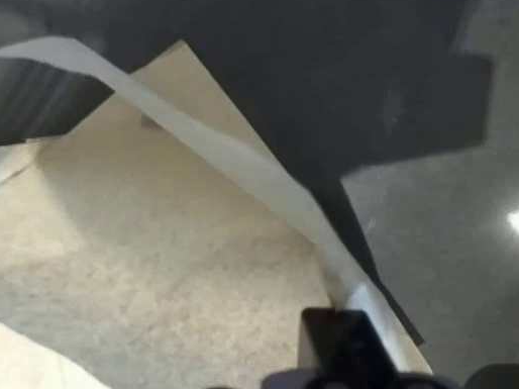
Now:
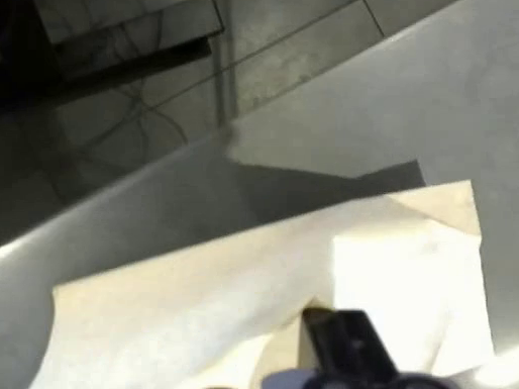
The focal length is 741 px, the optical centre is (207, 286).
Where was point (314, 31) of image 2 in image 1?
out of view
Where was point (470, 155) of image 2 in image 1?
out of view
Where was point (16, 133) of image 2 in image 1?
out of view
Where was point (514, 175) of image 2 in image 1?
out of view
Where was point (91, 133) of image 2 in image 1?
out of view
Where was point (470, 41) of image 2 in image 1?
out of view
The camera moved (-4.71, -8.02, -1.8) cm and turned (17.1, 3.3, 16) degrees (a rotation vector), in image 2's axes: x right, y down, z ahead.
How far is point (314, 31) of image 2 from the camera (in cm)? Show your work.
In image 1: out of view, so can't triangulate
Depth ≈ 125.8 cm
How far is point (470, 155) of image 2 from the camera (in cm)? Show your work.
In image 1: out of view, so can't triangulate
Depth ≈ 31.4 cm
